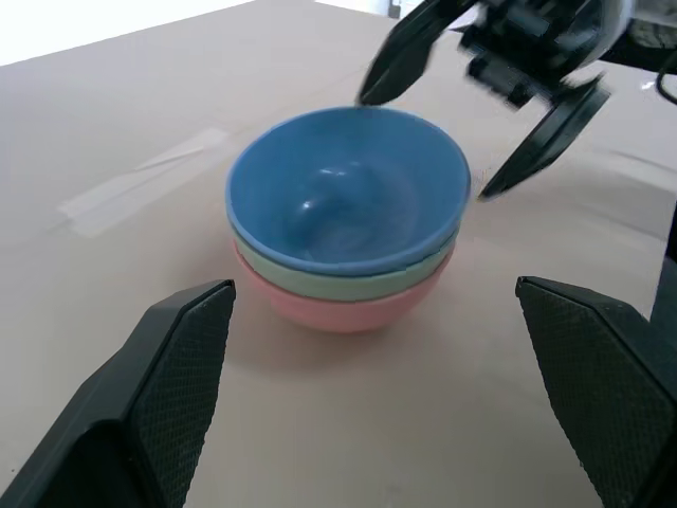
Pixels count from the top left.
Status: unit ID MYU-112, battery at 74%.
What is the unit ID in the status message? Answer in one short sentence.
The unit ID is MYU-112.
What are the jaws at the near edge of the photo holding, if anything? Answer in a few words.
Nothing, the jaws are open
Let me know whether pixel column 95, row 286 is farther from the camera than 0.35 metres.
nope
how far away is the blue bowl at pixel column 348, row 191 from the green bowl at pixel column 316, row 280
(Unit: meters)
0.117 metres
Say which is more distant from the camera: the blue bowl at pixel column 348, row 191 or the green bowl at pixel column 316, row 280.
the blue bowl
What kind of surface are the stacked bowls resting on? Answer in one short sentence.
They are resting on a plain, light-coloured tabletop.
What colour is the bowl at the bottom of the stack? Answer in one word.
Pink
